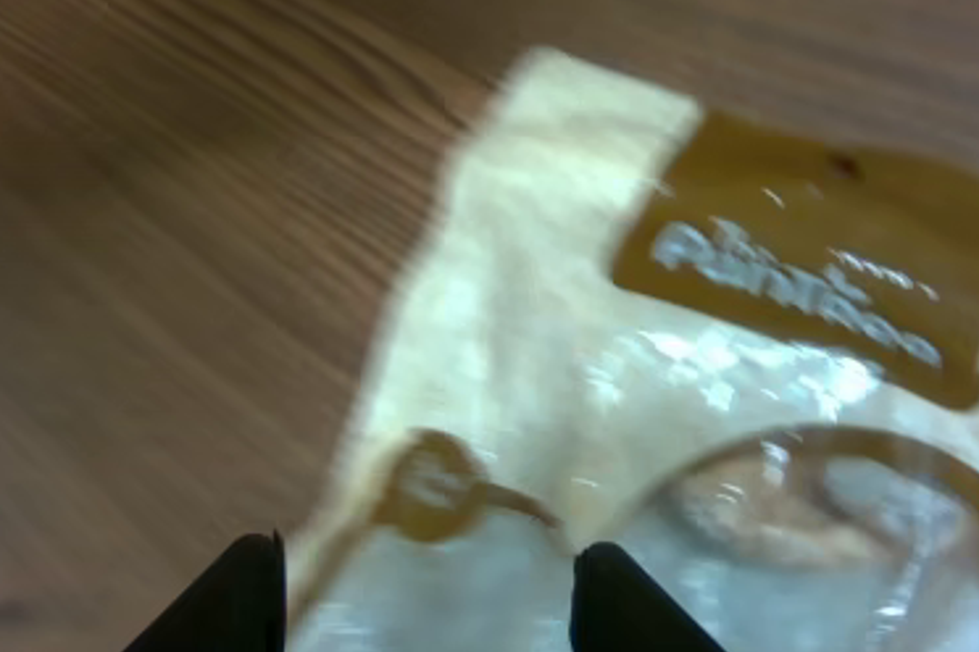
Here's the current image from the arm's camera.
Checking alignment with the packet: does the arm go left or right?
right
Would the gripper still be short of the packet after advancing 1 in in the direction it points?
Yep
